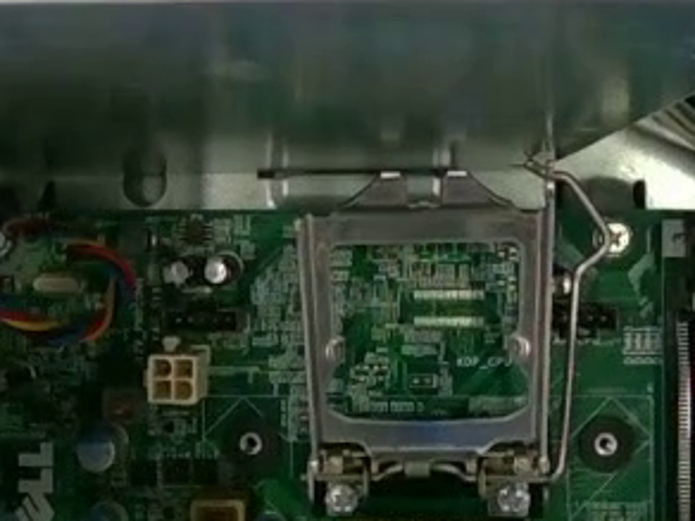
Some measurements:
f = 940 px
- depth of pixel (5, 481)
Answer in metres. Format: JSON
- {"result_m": 0.207}
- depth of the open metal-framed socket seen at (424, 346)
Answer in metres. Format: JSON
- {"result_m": 0.203}
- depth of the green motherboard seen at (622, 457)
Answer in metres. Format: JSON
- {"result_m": 0.201}
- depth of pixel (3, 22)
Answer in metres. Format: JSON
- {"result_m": 0.068}
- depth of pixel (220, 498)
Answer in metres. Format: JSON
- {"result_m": 0.198}
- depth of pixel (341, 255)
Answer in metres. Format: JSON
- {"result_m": 0.203}
